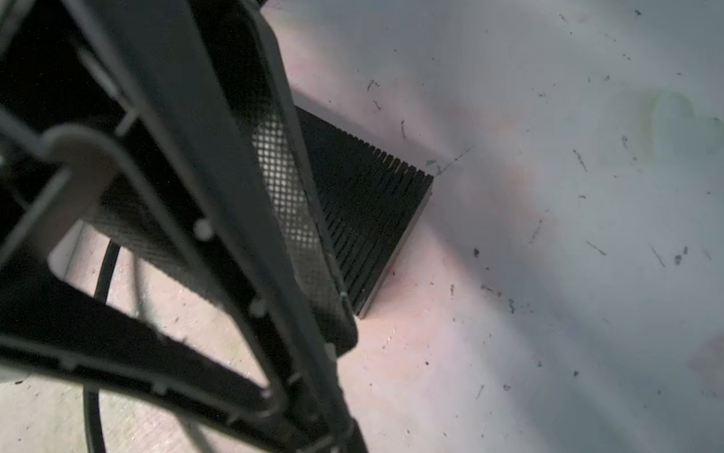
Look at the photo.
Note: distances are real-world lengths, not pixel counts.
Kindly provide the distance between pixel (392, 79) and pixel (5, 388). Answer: 26.4 cm
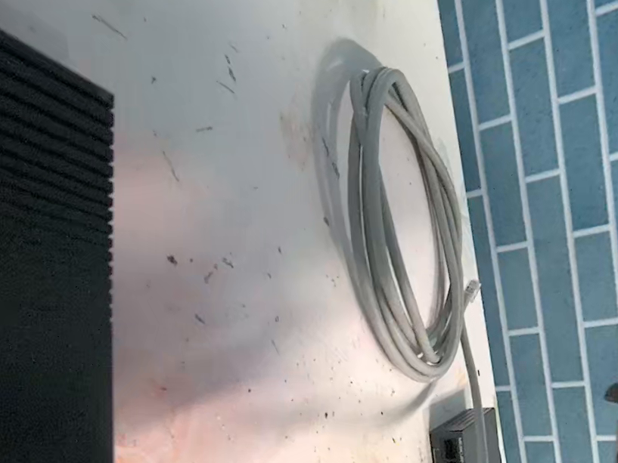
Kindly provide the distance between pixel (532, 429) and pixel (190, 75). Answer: 54.1 cm
